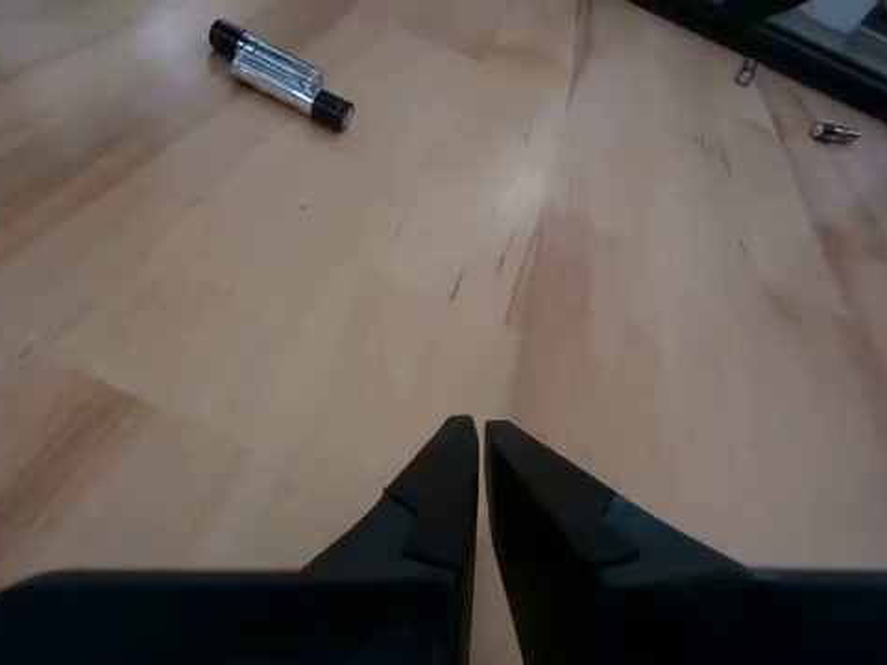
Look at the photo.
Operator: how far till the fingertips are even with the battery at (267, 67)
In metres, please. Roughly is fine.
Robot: About 0.13 m, forward only.
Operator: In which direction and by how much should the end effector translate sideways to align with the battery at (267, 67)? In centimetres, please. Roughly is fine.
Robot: For the battery at (267, 67): 6 cm left.
